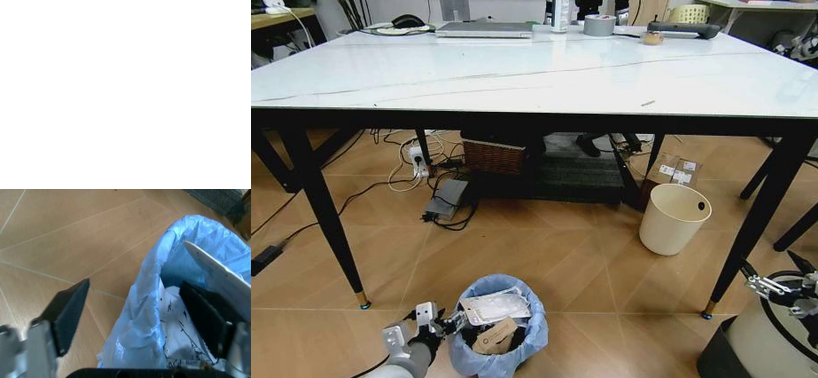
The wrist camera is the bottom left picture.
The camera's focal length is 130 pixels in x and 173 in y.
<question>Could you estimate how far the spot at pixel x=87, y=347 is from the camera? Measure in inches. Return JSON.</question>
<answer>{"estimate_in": 11.8}</answer>
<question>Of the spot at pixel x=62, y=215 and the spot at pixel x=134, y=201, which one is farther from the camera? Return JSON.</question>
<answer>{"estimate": "spot at pixel x=134, y=201"}</answer>
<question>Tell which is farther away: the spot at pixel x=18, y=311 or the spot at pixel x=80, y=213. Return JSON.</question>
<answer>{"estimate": "spot at pixel x=80, y=213"}</answer>
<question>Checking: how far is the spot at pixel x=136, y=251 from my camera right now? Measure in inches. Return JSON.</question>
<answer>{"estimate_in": 17.6}</answer>
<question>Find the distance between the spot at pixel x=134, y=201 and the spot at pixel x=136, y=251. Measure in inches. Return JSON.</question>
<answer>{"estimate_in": 7.7}</answer>
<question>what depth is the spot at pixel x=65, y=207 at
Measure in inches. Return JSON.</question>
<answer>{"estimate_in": 15.8}</answer>
